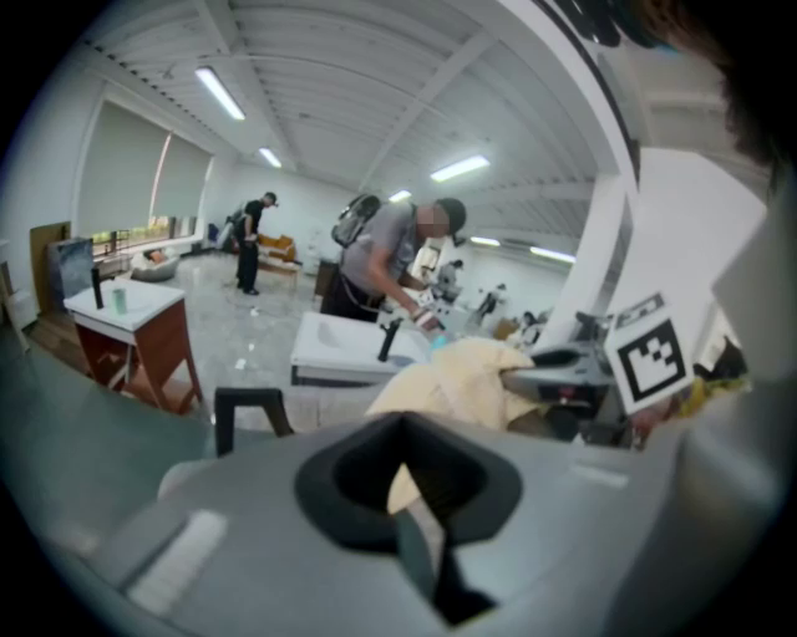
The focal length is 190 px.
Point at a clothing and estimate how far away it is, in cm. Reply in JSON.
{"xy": [391, 229], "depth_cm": 86.2}
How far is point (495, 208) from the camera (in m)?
3.468
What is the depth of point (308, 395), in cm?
30.7
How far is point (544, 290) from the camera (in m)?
4.231
